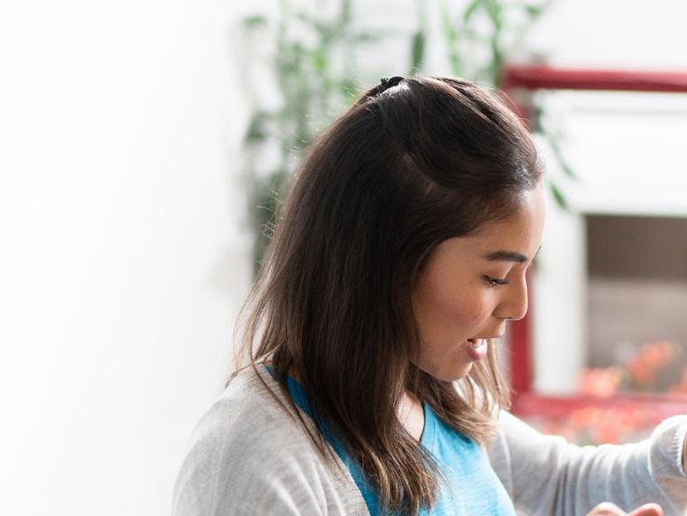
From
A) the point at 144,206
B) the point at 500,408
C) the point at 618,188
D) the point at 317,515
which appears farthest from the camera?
the point at 618,188

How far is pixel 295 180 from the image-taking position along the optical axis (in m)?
1.40

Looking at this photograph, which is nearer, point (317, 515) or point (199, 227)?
point (317, 515)

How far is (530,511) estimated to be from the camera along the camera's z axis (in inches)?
67.3

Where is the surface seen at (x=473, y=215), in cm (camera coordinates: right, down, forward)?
(13, -4, 132)

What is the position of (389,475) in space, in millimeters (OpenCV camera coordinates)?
(46, 215, 1337)

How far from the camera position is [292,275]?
138 cm

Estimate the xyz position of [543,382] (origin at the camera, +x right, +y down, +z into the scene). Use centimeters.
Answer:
(50, 31, 338)

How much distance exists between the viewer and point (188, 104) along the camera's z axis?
2.36 meters

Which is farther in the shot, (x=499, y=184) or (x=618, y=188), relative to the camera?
(x=618, y=188)

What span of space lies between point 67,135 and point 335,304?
686 millimetres

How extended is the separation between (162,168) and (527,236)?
101 centimetres

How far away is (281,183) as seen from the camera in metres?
2.75

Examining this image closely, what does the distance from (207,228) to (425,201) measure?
123cm

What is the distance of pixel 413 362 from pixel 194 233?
3.50ft

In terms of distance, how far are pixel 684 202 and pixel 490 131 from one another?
6.45 feet

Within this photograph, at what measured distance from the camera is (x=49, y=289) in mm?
1827

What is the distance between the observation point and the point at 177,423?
2.39m

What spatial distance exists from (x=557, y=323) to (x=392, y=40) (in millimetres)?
825

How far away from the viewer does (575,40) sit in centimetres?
320

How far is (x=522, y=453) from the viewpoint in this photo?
5.51ft

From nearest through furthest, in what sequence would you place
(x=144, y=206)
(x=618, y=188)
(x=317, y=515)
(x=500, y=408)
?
(x=317, y=515)
(x=500, y=408)
(x=144, y=206)
(x=618, y=188)

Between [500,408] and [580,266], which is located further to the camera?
[580,266]
